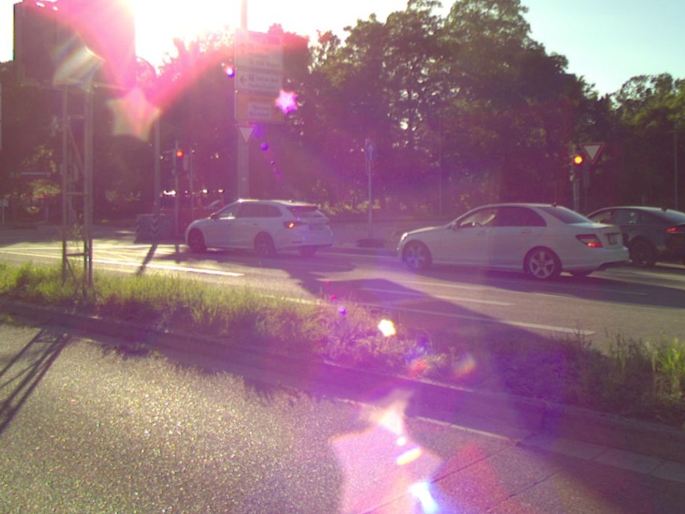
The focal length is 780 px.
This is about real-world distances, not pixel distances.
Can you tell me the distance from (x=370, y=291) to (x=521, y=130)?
67.7 metres

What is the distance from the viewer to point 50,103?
61135 mm

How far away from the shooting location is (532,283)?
14441 mm

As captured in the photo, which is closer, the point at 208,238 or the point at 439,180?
the point at 208,238

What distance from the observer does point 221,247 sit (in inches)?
807

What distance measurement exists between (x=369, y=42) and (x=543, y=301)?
61247mm

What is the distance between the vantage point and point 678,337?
8527mm

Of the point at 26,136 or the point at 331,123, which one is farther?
the point at 331,123

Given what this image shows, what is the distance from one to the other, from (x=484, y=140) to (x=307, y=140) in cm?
1646

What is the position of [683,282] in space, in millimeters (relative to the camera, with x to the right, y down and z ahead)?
(6295, 420, 15115)

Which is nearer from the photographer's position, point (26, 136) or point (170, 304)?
point (170, 304)

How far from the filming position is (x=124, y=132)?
61.7m

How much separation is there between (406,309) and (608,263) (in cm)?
551

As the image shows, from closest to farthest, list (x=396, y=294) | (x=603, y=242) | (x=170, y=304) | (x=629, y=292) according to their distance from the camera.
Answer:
1. (x=170, y=304)
2. (x=396, y=294)
3. (x=629, y=292)
4. (x=603, y=242)

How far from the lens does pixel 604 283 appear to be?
14.3 meters

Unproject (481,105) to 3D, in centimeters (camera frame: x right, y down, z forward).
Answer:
(1411, -1504, 7992)

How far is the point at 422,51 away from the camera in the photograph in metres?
68.2

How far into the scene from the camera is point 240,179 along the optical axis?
66.6 meters

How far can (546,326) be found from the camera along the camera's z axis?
8980mm

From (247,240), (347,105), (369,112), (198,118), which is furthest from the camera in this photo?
(347,105)

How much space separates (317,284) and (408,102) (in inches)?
2192

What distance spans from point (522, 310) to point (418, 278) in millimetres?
4696

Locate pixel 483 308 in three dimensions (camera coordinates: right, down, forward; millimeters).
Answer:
(1829, 634, 10513)
